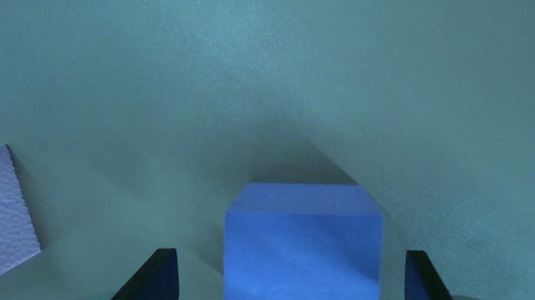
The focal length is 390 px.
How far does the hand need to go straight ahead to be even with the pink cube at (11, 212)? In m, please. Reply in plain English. About 0.027 meters.
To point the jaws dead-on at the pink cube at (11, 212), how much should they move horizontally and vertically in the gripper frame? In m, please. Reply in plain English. 0.140 meters left and 0.017 meters up, then it's aligned.
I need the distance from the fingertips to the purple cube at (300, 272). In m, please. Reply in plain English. 0.018 meters in a straight line.
